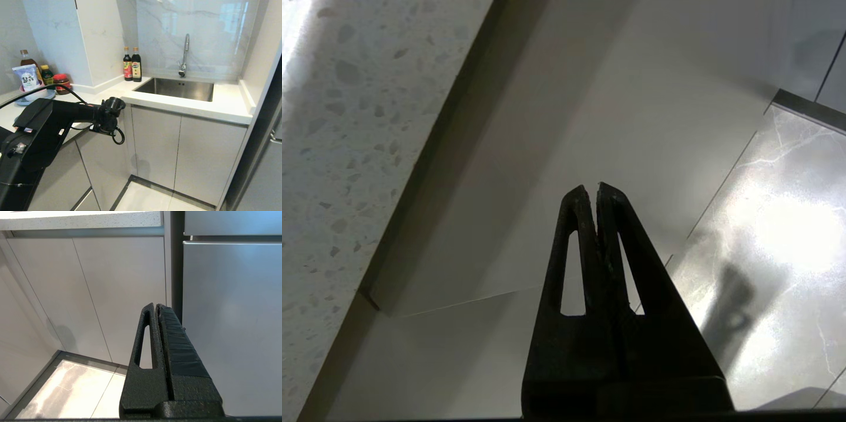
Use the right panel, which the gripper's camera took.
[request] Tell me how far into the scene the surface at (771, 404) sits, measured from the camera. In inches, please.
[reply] Roughly 28.8 inches from the viewpoint.
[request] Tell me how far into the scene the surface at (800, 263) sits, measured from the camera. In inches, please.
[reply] Roughly 29.3 inches from the viewpoint.
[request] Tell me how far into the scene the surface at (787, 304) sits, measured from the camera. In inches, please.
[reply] Roughly 29.2 inches from the viewpoint.
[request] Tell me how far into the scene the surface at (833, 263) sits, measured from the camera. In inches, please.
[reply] Roughly 28.2 inches from the viewpoint.
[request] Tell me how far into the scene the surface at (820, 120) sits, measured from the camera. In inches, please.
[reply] Roughly 29.4 inches from the viewpoint.
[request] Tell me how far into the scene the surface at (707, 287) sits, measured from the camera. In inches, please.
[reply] Roughly 32.0 inches from the viewpoint.
